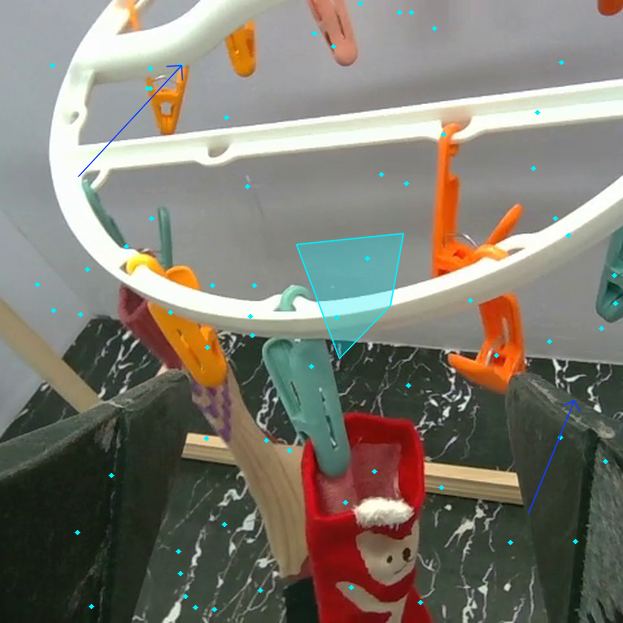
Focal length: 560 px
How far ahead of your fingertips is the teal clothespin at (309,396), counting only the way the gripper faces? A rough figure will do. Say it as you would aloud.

three centimetres

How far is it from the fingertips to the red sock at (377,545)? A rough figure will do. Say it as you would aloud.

ten centimetres

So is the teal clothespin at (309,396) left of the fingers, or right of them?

left

